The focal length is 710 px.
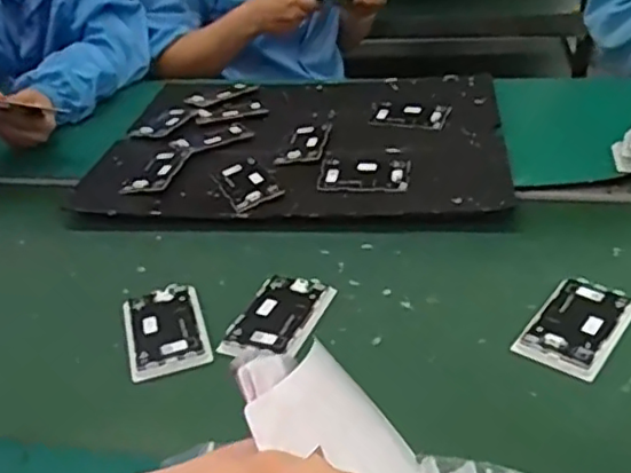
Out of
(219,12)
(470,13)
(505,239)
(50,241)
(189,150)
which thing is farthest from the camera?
(470,13)

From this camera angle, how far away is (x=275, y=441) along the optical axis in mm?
196

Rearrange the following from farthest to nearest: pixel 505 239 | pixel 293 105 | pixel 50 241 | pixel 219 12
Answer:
pixel 219 12 > pixel 293 105 > pixel 50 241 > pixel 505 239

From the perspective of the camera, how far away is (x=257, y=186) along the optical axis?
745 millimetres

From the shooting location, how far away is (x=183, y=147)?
818mm

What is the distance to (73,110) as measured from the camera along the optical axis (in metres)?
0.900

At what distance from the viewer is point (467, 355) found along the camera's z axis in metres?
0.561

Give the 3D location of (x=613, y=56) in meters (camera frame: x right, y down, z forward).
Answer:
(0.412, -0.249, 0.976)

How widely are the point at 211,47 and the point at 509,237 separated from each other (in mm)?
543

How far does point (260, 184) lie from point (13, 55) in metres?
0.513

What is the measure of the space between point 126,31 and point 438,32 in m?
0.870

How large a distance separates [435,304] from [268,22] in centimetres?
53.2

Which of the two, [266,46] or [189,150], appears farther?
[266,46]

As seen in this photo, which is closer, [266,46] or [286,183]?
[286,183]

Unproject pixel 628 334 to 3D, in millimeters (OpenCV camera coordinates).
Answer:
(241, 76, 546)

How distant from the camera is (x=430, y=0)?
5.292 ft

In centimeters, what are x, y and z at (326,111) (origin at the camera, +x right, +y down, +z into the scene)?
(1.4, -15.5, 88.1)

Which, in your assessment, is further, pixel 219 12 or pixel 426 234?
pixel 219 12

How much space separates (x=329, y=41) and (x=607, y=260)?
64.1 centimetres

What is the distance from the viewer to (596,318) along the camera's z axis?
0.556 meters

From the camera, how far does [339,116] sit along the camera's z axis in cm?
85.8

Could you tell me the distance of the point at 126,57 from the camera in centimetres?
101.5

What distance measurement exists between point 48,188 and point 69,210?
0.055 metres
